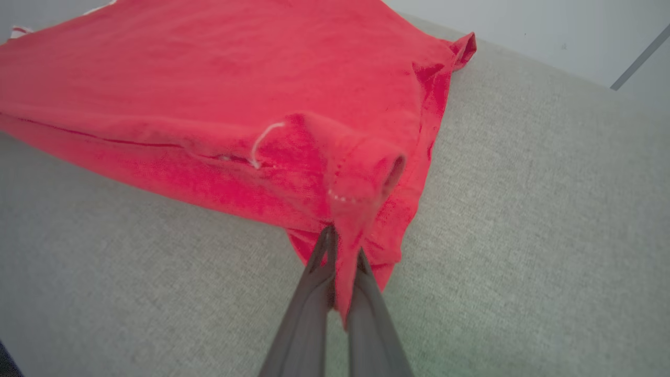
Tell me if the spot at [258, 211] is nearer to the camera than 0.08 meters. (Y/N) N
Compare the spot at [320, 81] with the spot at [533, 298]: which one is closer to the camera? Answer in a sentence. The spot at [533, 298] is the nearer one.
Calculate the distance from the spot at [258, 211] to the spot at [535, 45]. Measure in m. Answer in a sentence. They're about 0.561 meters apart.
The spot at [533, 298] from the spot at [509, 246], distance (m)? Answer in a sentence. They're about 0.030 meters apart.
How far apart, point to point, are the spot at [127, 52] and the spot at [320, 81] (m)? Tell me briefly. 0.173 meters or so.
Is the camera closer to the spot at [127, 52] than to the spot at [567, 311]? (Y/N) N
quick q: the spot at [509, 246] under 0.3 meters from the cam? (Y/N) Y
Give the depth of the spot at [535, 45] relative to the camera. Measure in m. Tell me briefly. Roughly 0.430 meters from the viewpoint.
